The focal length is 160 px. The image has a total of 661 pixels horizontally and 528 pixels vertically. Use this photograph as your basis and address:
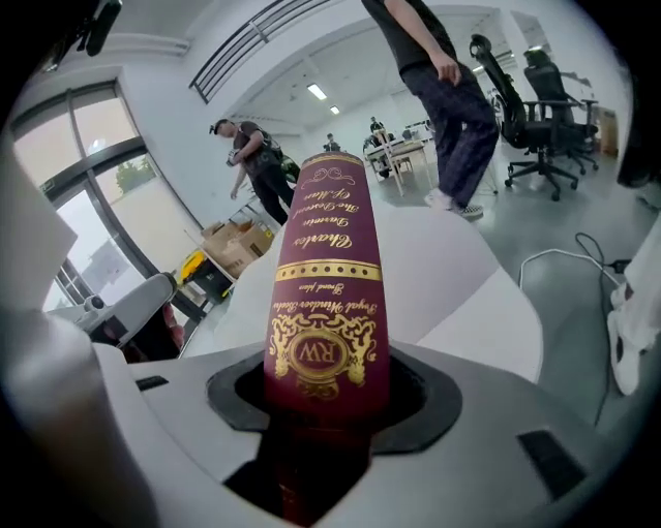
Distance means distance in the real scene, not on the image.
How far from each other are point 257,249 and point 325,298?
178.8 centimetres

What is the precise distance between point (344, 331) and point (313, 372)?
2.4 centimetres

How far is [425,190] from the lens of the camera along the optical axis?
1330 millimetres

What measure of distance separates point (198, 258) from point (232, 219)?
0.728 metres

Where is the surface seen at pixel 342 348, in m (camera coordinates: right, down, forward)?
(0.005, 0.036, 0.061)

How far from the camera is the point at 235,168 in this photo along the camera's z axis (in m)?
2.349

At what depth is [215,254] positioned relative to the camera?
5.406 feet

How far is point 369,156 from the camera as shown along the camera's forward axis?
6.732 feet

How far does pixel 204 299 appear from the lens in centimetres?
183.4

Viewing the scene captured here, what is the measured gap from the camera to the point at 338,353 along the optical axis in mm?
61

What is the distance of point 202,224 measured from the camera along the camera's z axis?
1.973 metres

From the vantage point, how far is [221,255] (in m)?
1.636

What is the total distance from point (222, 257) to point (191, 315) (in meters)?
0.952

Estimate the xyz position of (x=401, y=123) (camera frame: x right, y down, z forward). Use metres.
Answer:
(2.970, -5.879, 4.827)

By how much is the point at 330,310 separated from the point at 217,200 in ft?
9.331

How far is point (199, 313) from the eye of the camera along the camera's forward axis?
168.6 centimetres

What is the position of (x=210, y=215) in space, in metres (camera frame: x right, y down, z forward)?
(-1.795, -0.723, 1.946)
